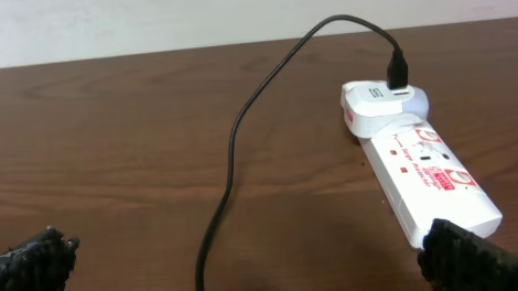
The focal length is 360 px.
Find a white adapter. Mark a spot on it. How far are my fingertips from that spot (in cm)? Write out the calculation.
Where the fingertips would meet: pixel (235, 261), depth ≈ 9.5 cm
White adapter: pixel (433, 191), depth ≈ 26.5 cm
Ahead = object depth - fingertip depth = 26.5 - 9.5 = 17.0 cm
Right of the fingertips ≈ 14.8 cm
Down from the fingertips ≈ 1.1 cm
Distance = sqrt(ahead^2 + right^2 + down^2) = sqrt(17.0^2 + 14.8^2 + 1.1^2) = 22.6 cm
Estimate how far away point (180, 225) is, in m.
0.30
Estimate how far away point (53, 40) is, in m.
0.59
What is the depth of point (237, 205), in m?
0.31
